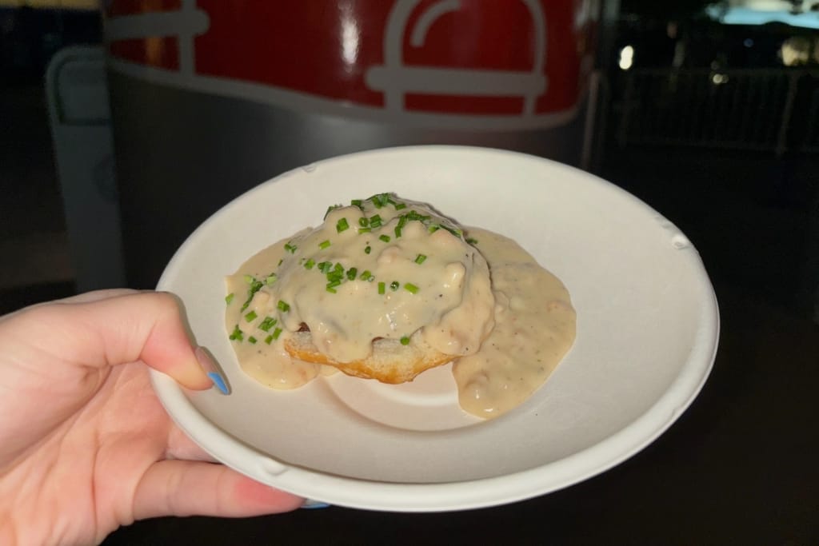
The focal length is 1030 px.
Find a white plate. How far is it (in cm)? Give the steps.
Location: (461, 449)
Edge pixels: (153, 376), (714, 310)
Size in the image = √((714 − 153)² + (376 − 310)²) = 565 px
Actual size ≈ 17.1 cm
Distance from the camera = focal length × actual size ÷ size in the image = 1030 × 17.1 ÷ 565 = 31.2 cm
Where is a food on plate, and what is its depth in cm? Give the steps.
Location: (400, 306)
Edge pixels: (228, 292), (574, 320)
Size in the image = √((574 − 228)² + (320 − 292)²) = 347 px
Actual size ≈ 10.8 cm
Distance from the camera = focal length × actual size ÷ size in the image = 1030 × 10.8 ÷ 347 = 32.1 cm
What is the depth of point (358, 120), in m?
0.378
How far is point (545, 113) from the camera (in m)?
0.400
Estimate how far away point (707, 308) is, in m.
0.294
